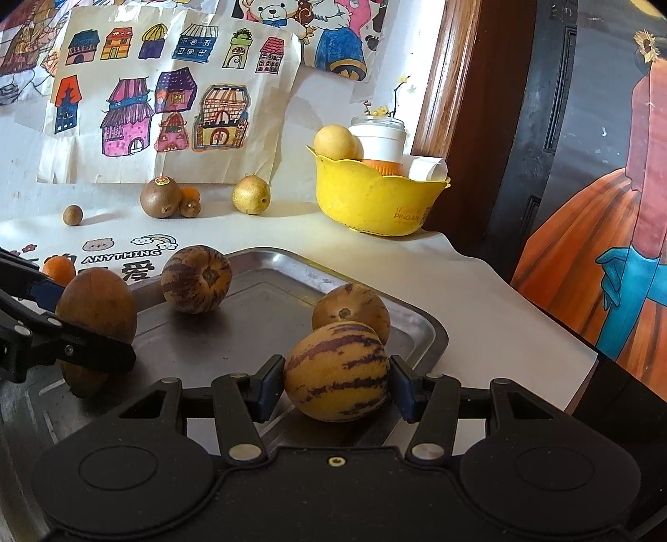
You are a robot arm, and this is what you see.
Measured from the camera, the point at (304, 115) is 18 inches away.
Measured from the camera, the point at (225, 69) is 13 inches away.
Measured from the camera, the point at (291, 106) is 17 inches away.
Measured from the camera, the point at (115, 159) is 13 inches away.
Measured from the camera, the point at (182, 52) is 11 inches away.
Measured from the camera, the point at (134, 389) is 6 inches away.
